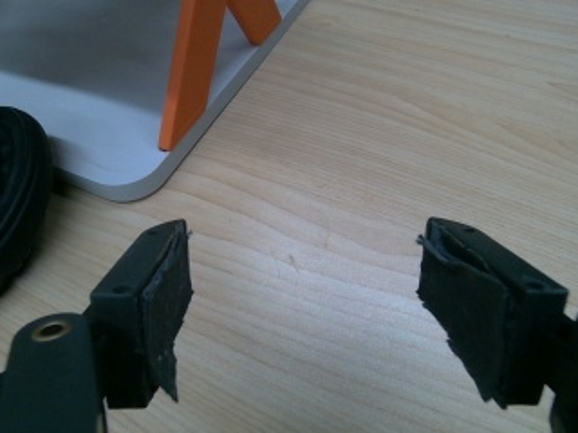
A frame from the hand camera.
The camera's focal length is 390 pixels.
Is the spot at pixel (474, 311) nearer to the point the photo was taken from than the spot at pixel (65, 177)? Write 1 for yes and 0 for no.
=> 1
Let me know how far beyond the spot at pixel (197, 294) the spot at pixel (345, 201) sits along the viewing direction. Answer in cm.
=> About 3.1 centimeters
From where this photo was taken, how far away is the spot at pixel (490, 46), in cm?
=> About 28.3 centimeters
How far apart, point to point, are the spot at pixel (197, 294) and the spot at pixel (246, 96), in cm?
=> About 13.5 centimeters
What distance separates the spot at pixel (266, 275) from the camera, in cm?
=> About 17.5 centimeters
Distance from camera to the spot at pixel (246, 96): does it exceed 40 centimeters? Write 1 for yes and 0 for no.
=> 0
